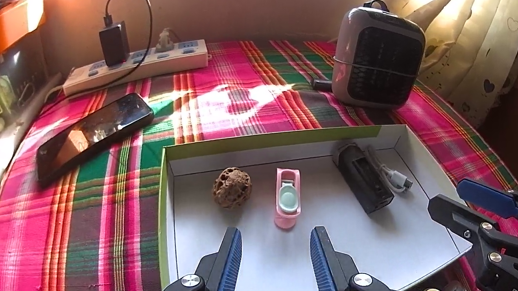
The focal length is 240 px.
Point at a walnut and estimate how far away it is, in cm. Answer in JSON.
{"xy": [232, 186], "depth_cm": 16.7}
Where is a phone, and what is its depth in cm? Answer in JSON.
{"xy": [114, 122], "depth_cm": 22.5}
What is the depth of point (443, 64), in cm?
55.1
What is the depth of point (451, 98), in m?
0.67
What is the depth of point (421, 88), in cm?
40.5
